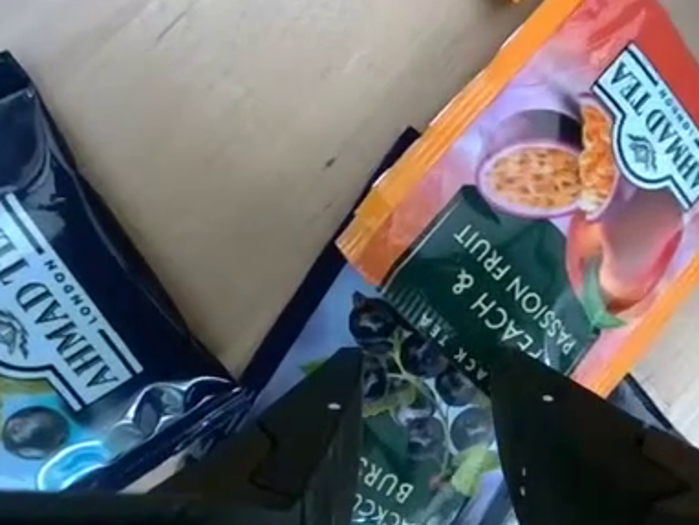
- In a horizontally mirrored copy of this shot, the red-orange sachet near (568, 209) sits on which side of the dark blue-black sachet near (394, 390), right or left?
= left
- If you numbered the dark blue-black sachet near (394, 390) and the red-orange sachet near (568, 209) from left to right, which would get number 1: the dark blue-black sachet near (394, 390) or the red-orange sachet near (568, 209)?
= the dark blue-black sachet
- With image rows numbered from the top starting at zero, is the row number of the red-orange sachet near (568, 209) larger than that of the dark blue-black sachet near (394, 390)?
= no
